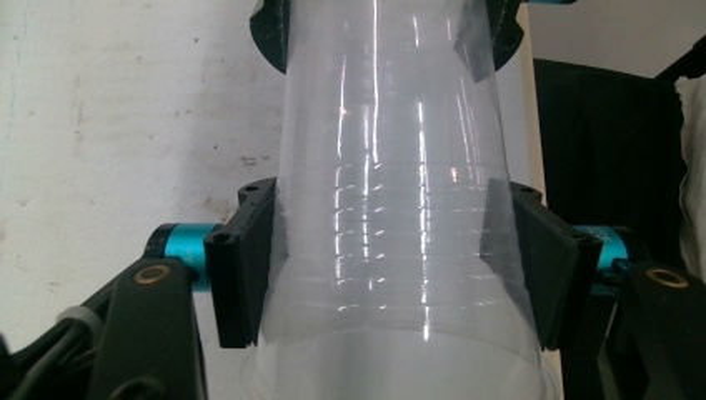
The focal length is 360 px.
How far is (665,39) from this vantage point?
880mm

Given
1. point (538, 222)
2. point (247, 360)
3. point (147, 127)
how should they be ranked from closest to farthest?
point (538, 222) < point (247, 360) < point (147, 127)

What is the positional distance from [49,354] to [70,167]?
0.601 ft

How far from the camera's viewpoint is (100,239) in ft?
0.645

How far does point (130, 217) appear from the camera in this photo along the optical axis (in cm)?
19.9

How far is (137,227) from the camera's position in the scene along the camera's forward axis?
198 millimetres

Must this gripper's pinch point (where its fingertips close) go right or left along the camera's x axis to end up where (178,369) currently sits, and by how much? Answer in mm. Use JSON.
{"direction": "left", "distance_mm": 34}

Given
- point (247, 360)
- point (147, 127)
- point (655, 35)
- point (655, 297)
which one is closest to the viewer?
point (655, 297)

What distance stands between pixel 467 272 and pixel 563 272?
19 millimetres

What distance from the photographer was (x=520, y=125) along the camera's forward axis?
0.220 m

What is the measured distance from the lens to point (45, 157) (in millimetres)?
203

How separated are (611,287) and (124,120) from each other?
238 mm

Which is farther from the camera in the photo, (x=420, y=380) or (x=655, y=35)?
(x=655, y=35)

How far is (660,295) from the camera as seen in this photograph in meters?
0.064

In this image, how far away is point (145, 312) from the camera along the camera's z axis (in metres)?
0.061

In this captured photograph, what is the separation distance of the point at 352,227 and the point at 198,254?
0.034 metres

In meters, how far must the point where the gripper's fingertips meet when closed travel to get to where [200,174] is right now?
0.134

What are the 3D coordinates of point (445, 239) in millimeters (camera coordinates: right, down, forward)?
(21, 9, 81)

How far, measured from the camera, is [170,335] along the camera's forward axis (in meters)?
0.056

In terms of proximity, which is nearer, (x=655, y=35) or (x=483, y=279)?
(x=483, y=279)

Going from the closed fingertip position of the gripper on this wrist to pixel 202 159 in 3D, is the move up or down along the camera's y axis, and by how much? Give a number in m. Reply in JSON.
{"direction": "up", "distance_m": 0.031}

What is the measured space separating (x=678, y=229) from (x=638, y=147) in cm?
8.1

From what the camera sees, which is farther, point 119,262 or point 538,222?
point 119,262

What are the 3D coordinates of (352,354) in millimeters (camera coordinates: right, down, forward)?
(0, 33, 77)

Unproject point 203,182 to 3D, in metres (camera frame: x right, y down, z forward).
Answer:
(-0.084, -0.010, 0.204)

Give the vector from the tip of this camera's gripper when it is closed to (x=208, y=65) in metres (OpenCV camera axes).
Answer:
(-0.096, -0.088, 0.102)

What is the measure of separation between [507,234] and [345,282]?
4.0 centimetres
